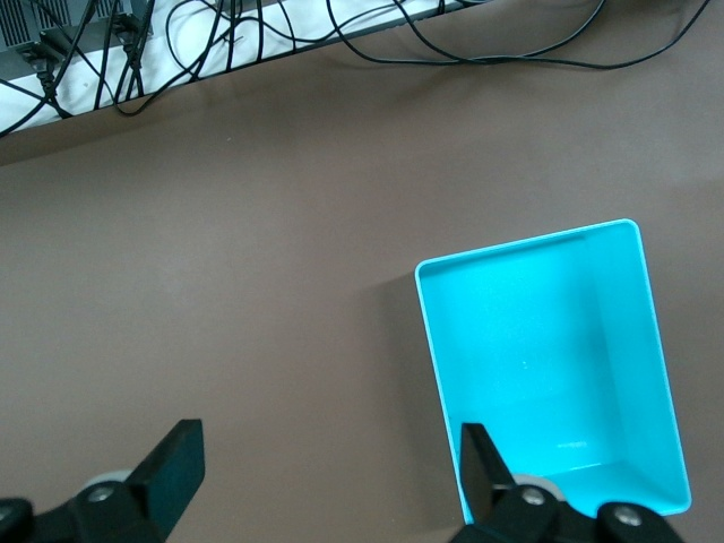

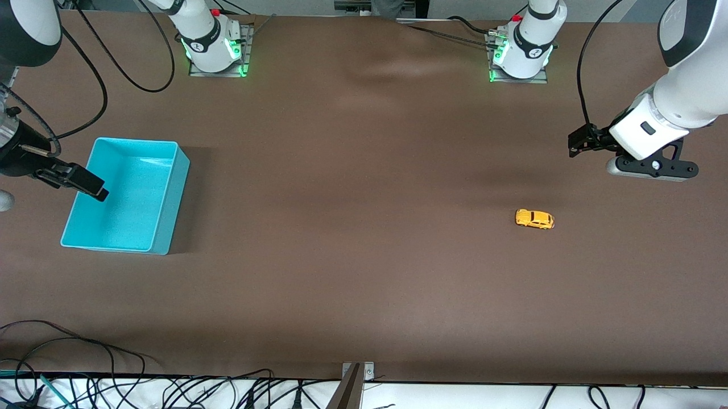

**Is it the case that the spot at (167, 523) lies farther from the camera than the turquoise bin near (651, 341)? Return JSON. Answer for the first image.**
{"estimate": false}

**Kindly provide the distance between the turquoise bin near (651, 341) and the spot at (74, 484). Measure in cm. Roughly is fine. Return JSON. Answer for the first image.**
{"estimate_cm": 75}

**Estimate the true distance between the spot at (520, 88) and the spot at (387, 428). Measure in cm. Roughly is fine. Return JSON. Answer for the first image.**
{"estimate_cm": 48}

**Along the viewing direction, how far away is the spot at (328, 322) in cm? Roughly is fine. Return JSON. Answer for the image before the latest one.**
{"estimate_cm": 58}

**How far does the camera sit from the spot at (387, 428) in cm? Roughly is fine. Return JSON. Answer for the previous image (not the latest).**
{"estimate_cm": 57}

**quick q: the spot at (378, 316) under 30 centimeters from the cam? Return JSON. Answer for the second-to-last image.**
{"estimate": false}

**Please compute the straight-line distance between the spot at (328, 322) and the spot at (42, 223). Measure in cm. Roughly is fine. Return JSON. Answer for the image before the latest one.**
{"estimate_cm": 42}

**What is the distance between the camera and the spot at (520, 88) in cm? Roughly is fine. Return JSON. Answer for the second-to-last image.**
{"estimate_cm": 57}

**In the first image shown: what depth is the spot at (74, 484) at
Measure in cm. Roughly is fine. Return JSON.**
{"estimate_cm": 59}

